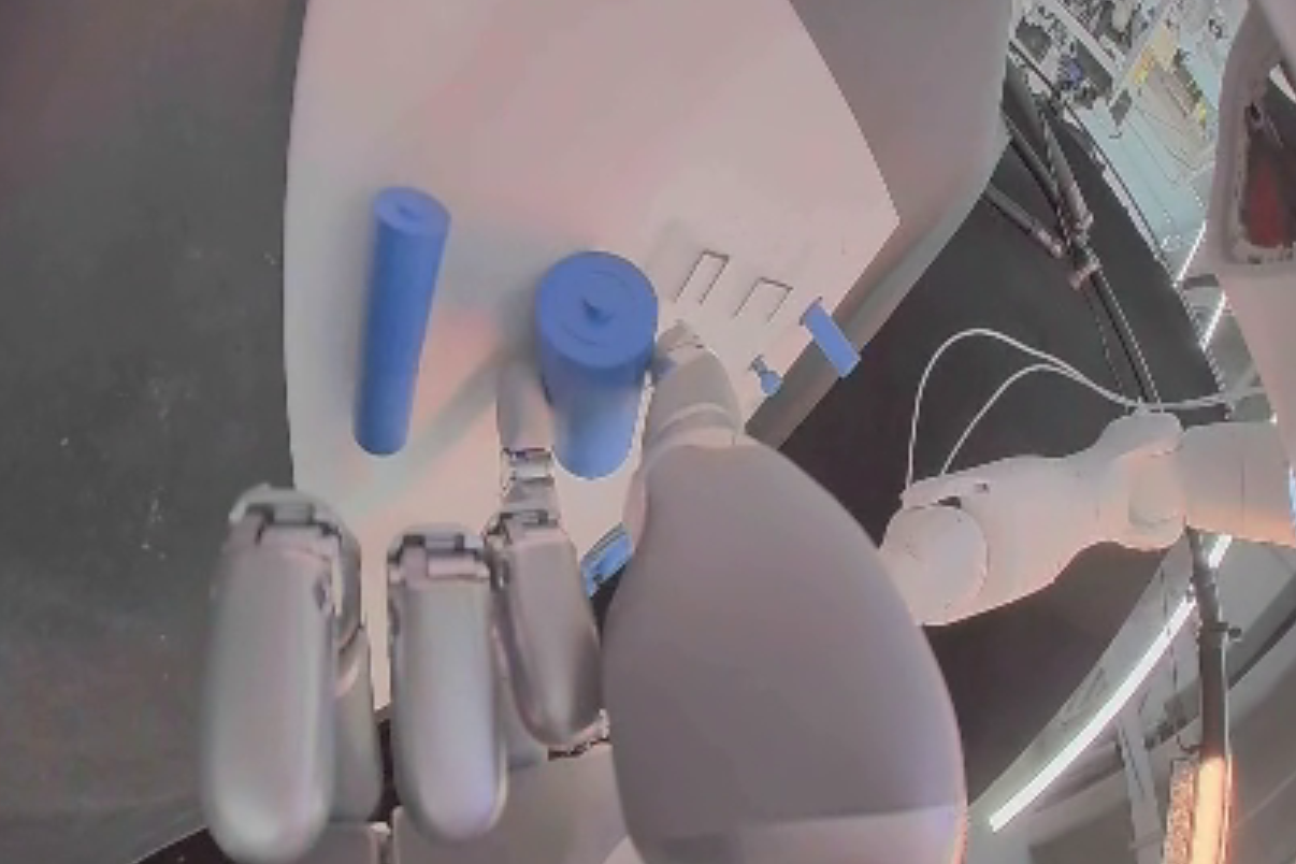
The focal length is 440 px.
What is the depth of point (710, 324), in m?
0.192
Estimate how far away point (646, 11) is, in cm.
7.2
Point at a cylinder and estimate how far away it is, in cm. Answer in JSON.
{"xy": [407, 224], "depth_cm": 6.5}
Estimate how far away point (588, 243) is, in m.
0.116
